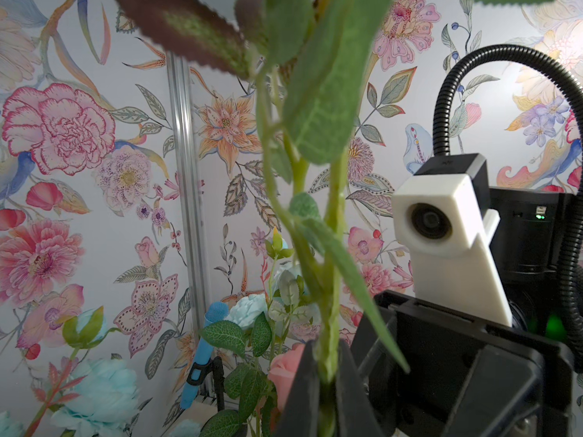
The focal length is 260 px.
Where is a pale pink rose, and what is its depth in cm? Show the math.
Pixel: (56, 124)
Endpoints: (56, 169), (60, 83)
Span in pixels = sqrt((60 - 56)**2 + (169 - 83)**2) = 86 px
Real span ~ 14.0 cm
Distance = focal length * real span / span in pixels = 260 * 14.0 / 86 = 42.3 cm
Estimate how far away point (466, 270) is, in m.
0.13
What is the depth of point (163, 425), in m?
0.65
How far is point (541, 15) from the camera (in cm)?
48.1
